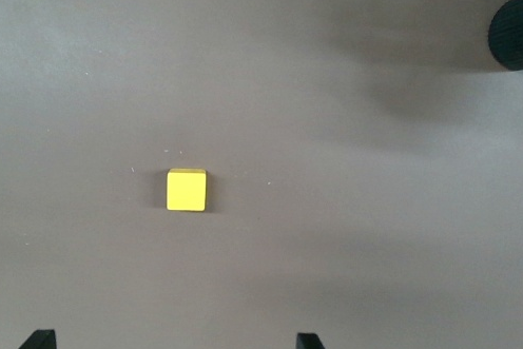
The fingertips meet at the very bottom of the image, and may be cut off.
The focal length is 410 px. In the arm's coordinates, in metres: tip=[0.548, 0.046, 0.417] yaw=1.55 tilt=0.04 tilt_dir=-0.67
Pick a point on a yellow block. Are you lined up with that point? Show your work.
Yellow block: at (186, 192)
Going straight down, the gripper lands at: (202, 198)
Gap right in the picture ≈ -0.021 m
Gap up in the picture ≈ 0.009 m
Picture right, in the arm's axes = (cos(yaw), sin(yaw)) = (cos(1.55), sin(1.55)) = (0.021, 1.000)
Picture up, in the arm's axes = (-sin(yaw), cos(yaw)) = (-1.000, 0.021)
Move = gap right × picture right + gap up × picture up = -0.021 × (0.021, 1.000) + 0.009 × (-1.000, 0.021) = (-0.009, -0.021) m
New position = tip + move = (0.548, 0.046) + (-0.009, -0.021) = (0.539, 0.025) m
Distance to move = √((-0.009)² + (-0.021)²) = 0.023 m
Lined up (within 0.02 m)? 0.023 ≥ 0.02, so no
